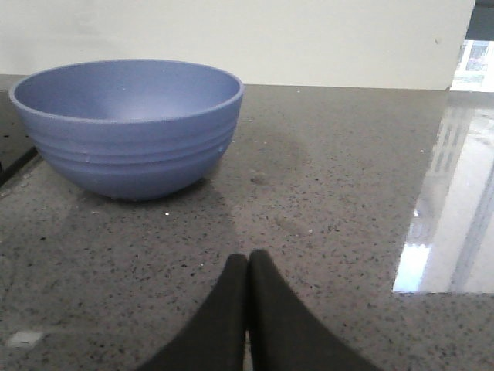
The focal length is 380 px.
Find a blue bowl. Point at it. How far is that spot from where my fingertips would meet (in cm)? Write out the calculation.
Where the fingertips would meet: pixel (252, 280), depth ≈ 11.7 cm
Blue bowl: pixel (133, 129), depth ≈ 19.7 cm
Ahead = object depth - fingertip depth = 19.7 - 11.7 = 8.0 cm
Right of the fingertips ≈ -6.2 cm
Down from the fingertips ≈ -5.7 cm
Distance = sqrt(ahead^2 + right^2 + down^2) = sqrt(8.0^2 + (-6.2)^2 + (-5.7)^2) = 11.6 cm
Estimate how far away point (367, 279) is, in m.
0.21
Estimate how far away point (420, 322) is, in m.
0.18
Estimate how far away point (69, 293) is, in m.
0.19
